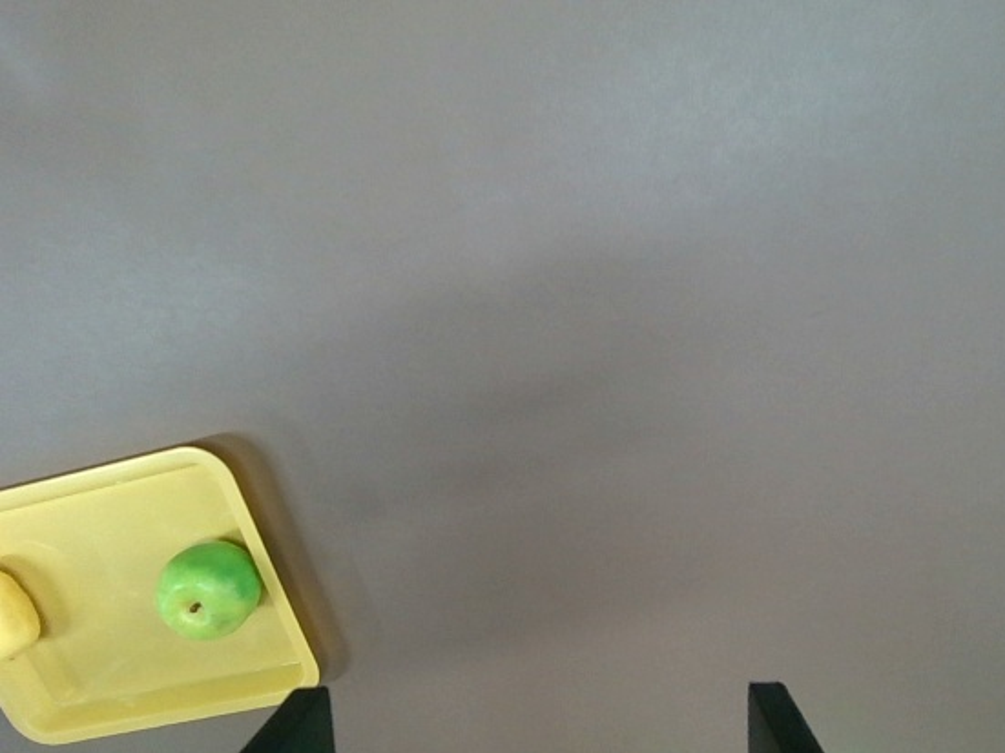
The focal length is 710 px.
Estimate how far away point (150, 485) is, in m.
0.63
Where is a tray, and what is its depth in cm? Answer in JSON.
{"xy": [101, 536], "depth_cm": 65.2}
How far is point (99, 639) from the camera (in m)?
0.69
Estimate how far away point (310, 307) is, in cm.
56.9
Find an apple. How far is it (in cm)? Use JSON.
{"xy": [210, 587], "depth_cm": 58.2}
